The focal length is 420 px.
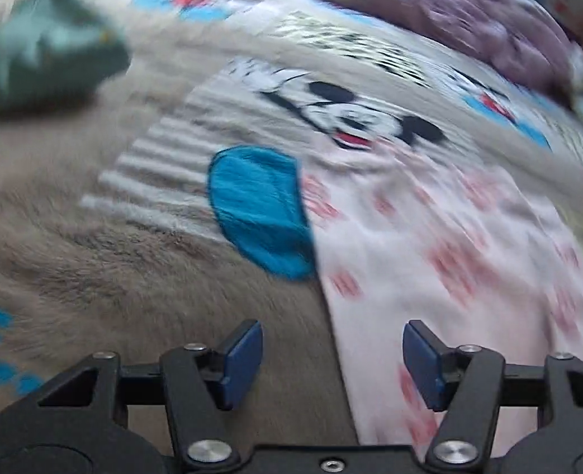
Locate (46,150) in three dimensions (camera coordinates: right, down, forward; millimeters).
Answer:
(-149, -51, 219)

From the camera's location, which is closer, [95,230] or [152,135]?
[95,230]

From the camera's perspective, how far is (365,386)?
15.8cm

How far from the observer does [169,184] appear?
228mm

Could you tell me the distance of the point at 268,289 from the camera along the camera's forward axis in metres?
0.191

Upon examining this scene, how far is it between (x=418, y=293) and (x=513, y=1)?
1.549m

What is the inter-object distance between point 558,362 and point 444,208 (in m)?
0.226

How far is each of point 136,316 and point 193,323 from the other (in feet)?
0.077

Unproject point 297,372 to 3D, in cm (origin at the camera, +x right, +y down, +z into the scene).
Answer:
(0.2, 5.4, 16.2)

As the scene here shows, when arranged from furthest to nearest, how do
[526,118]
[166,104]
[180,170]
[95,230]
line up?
[526,118] → [166,104] → [180,170] → [95,230]

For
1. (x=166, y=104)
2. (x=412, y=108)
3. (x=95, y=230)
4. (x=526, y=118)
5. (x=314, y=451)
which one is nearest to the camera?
(x=314, y=451)

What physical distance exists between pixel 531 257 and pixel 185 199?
252 millimetres

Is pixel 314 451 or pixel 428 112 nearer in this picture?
pixel 314 451

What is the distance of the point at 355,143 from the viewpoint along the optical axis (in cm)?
34.3

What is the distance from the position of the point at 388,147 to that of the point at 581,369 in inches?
11.83

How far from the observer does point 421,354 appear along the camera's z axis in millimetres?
114

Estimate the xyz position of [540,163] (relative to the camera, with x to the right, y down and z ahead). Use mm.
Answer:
(343, -103, 503)

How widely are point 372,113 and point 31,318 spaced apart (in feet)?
1.221

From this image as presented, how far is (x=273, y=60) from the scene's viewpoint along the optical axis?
476 mm

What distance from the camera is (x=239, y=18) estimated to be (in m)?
0.614

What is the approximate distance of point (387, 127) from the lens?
39.8cm

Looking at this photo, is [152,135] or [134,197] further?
[152,135]

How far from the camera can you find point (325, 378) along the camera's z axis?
6.46 inches
